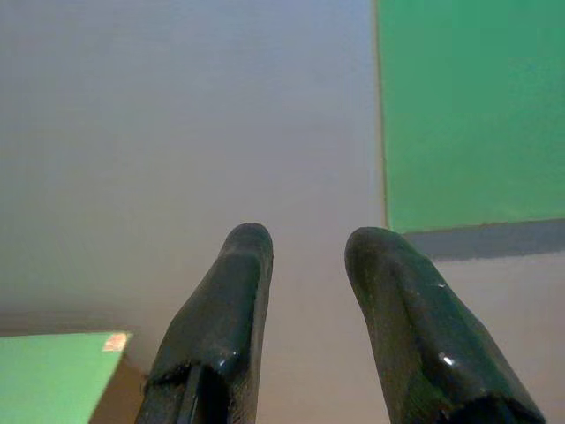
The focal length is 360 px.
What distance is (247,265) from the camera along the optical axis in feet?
0.24

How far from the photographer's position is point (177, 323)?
0.06 m

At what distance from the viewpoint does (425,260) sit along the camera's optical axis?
7.7 cm

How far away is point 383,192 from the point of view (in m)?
0.36

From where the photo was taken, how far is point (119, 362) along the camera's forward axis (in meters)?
0.45

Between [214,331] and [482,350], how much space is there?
0.04 meters

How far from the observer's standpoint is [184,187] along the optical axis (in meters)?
0.38

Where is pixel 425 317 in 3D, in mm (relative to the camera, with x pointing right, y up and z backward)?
(24, -18, -61)

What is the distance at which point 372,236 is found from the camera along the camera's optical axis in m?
0.09

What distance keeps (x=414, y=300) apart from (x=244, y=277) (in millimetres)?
31

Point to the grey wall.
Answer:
[177, 132]

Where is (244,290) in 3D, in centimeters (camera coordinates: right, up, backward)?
(-0.7, -1.4, -6.6)

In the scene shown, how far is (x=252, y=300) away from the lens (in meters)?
0.07

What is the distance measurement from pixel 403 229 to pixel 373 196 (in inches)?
1.96
